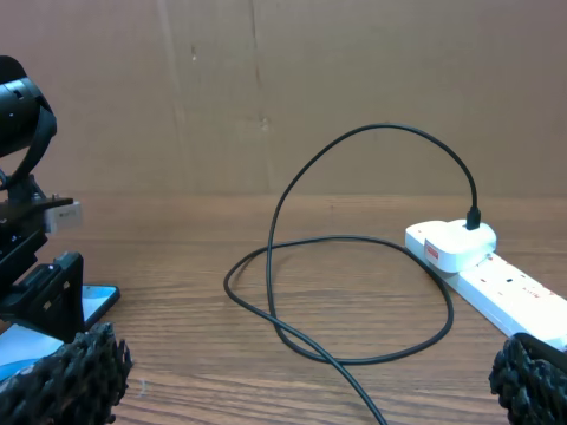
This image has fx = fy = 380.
If I wanted my jaws lined up with the power strip at (525, 308), how far would I slide sideways? (in cm)
Answer:
right by 17.7
how far ahead along the gripper direction is the power strip at (525, 308)
(in cm) Number only.
Answer:
19.6
